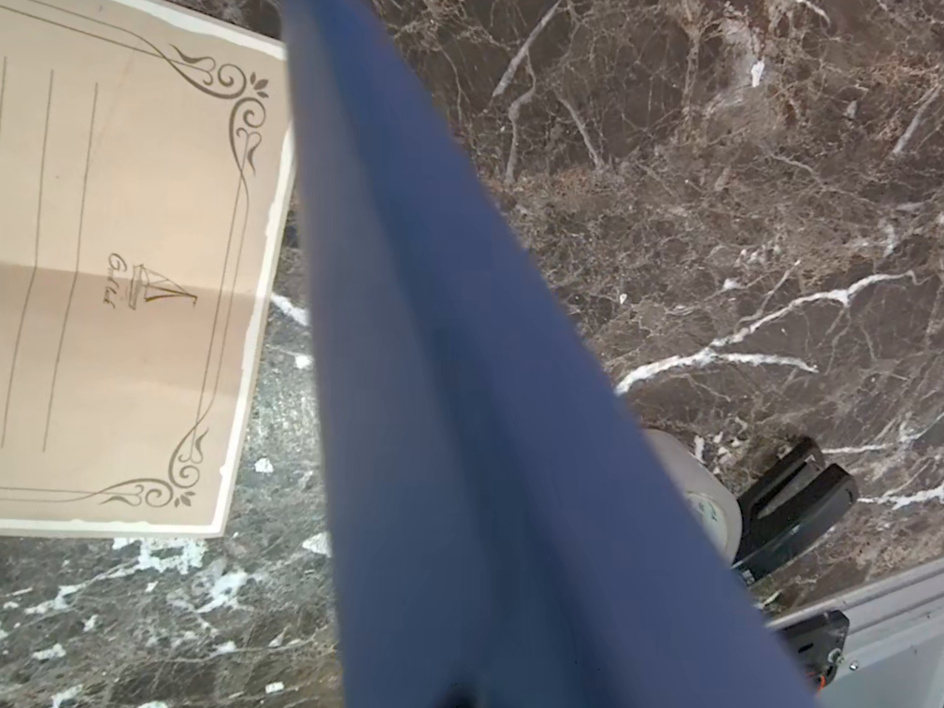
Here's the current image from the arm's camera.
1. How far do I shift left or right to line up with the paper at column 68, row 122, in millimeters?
left: 152
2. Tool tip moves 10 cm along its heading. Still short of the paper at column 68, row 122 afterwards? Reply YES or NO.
YES
